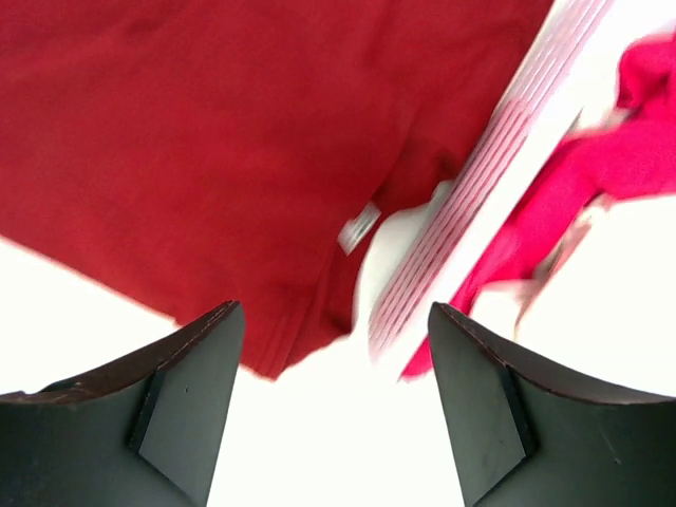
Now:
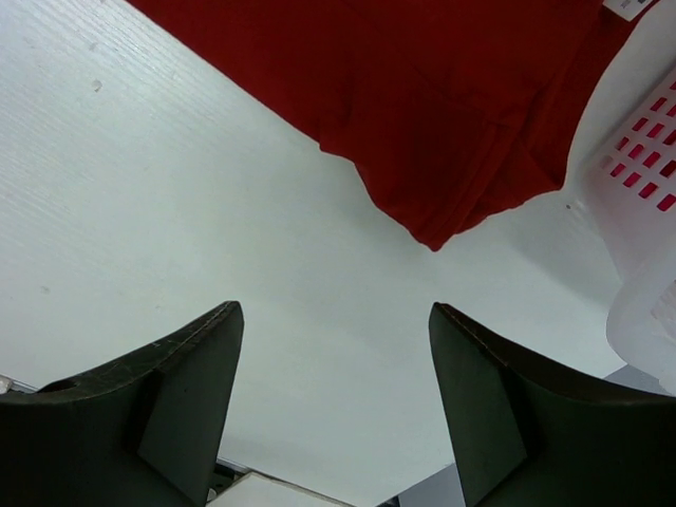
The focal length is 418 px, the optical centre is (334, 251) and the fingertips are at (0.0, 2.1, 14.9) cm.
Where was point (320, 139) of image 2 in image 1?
[173, 315]
